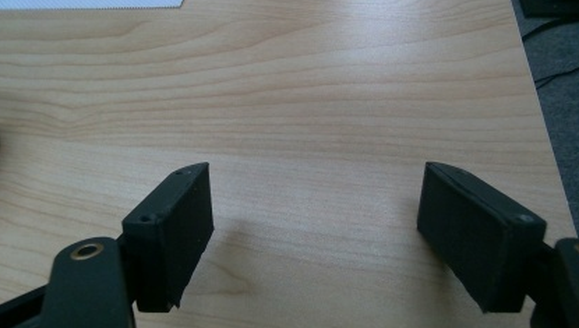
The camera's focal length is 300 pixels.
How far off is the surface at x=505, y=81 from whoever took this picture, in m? Roughly 0.128 m from the viewpoint.
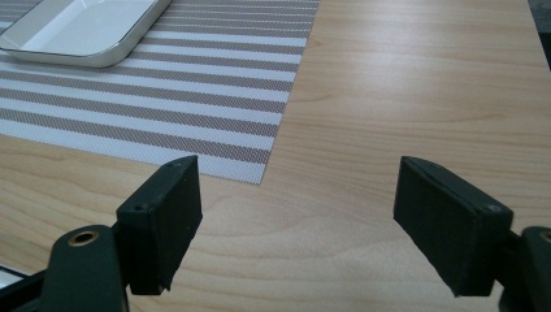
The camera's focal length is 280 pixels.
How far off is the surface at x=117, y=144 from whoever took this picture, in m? Roughly 0.213 m from the viewpoint.
